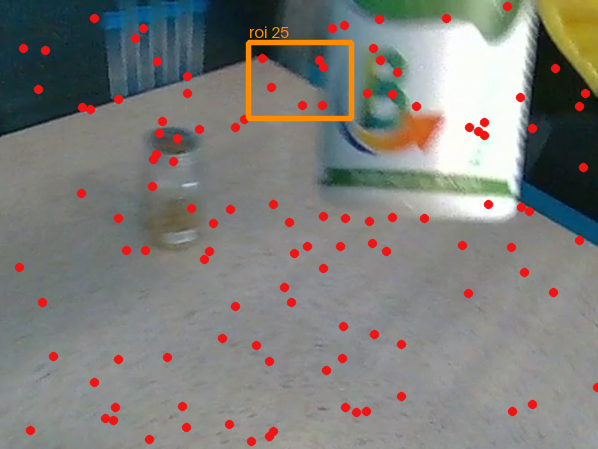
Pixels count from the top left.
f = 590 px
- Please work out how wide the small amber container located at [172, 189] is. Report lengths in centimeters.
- The real width of the small amber container located at [172, 189] is roughly 4.6 cm.
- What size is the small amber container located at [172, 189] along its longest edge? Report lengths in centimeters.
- Measured along its longest side, the small amber container located at [172, 189] is about 10.0 cm.
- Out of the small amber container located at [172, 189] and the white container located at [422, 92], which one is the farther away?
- Measured from the camera, the farther of the small amber container located at [172, 189] and the white container located at [422, 92] is the small amber container.
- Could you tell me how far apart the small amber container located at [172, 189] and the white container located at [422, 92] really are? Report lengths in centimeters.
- Measured point to point, the small amber container located at [172, 189] and the white container located at [422, 92] are 37.2 cm apart.
